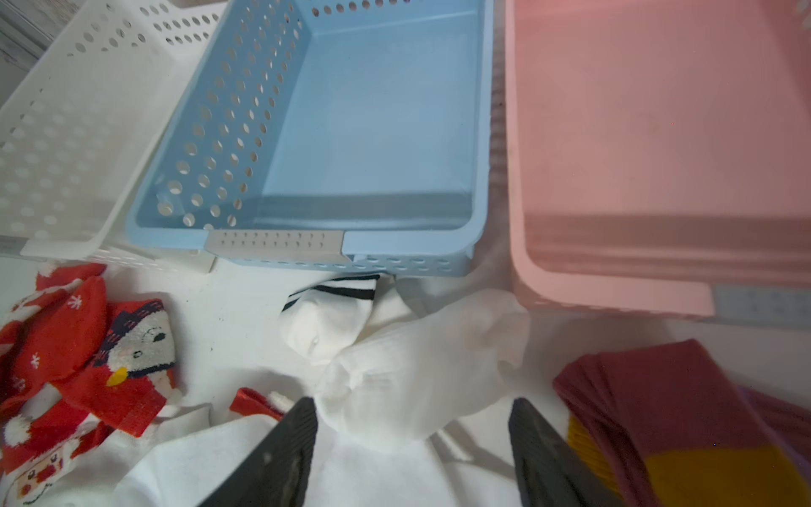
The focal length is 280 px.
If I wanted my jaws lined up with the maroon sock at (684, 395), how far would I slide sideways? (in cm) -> Roughly 11.6 centimetres right for the maroon sock at (684, 395).
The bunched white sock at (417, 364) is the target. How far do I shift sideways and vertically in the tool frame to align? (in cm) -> The in-plane displacement from the gripper axis to the bunched white sock at (417, 364) amounts to 0.4 centimetres right and 3.1 centimetres down.
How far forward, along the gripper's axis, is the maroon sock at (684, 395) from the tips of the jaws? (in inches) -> 0.8 inches along the approach axis.
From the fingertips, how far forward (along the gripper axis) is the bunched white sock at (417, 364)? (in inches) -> 1.9 inches forward.
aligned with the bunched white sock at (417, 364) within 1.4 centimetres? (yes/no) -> No
